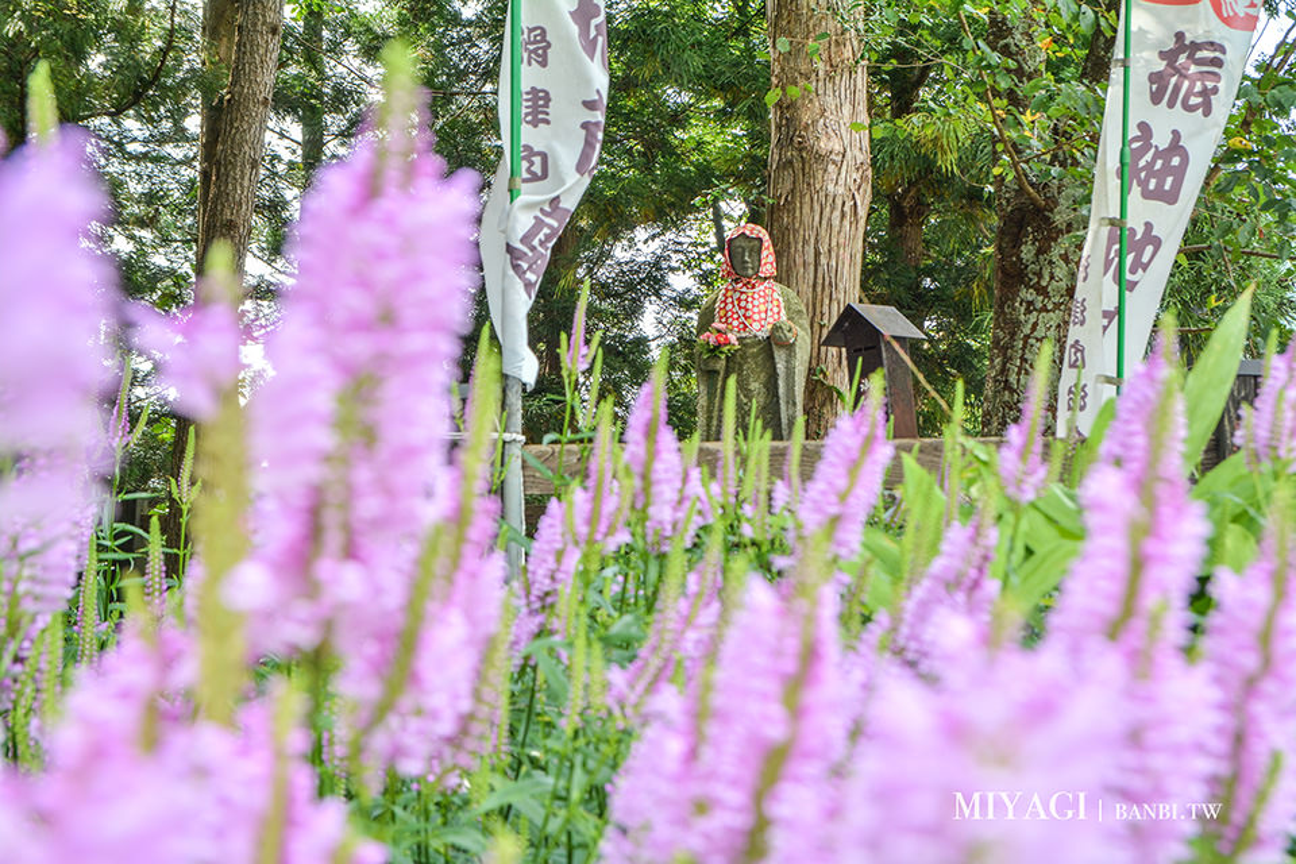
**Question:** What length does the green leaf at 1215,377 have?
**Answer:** 0.9 feet

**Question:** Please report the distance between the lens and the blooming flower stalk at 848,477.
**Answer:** 6.2 feet

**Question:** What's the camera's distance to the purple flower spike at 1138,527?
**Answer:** 4.2 feet

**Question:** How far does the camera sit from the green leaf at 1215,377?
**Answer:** 8.1 feet

